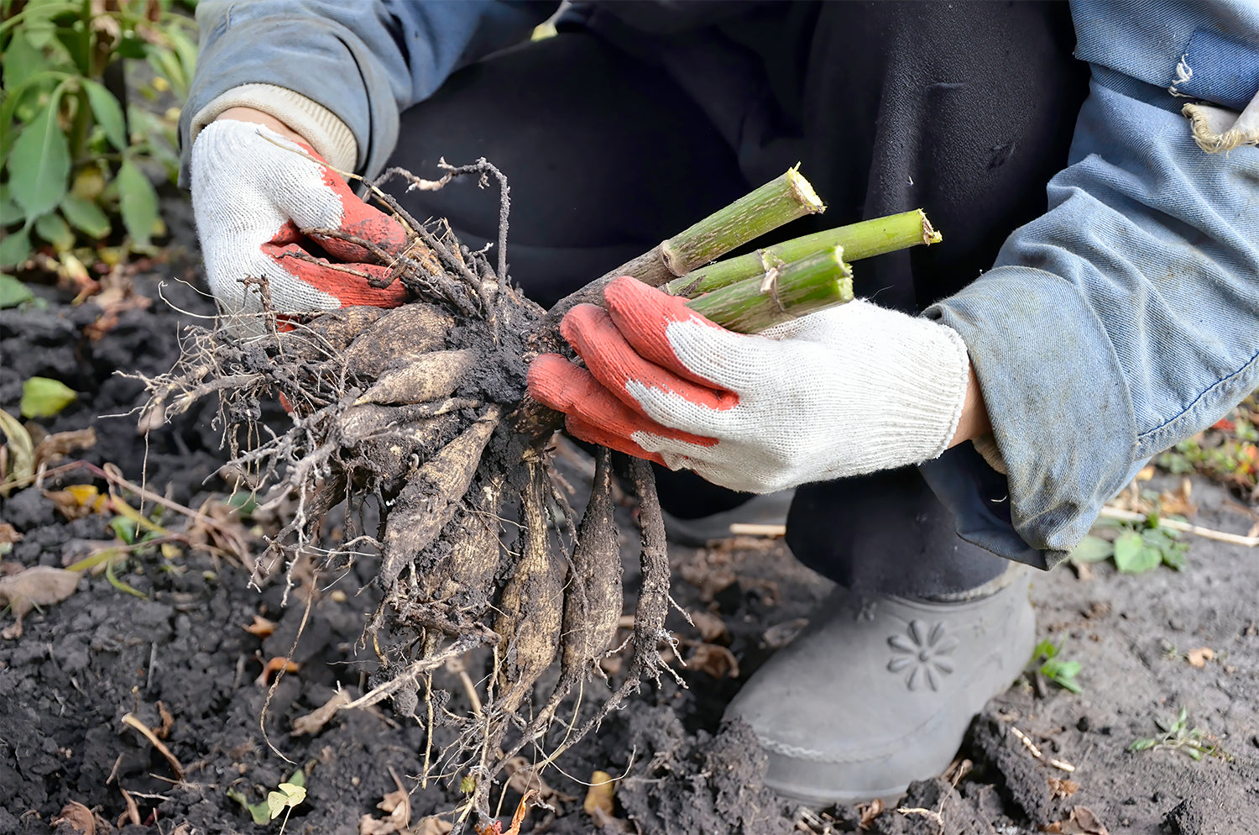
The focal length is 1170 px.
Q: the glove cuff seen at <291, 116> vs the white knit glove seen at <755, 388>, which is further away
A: The glove cuff
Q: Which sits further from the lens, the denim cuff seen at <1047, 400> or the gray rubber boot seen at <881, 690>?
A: The gray rubber boot
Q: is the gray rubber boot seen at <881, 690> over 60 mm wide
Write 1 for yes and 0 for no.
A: 1
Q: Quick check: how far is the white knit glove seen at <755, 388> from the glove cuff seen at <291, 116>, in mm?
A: 265 mm
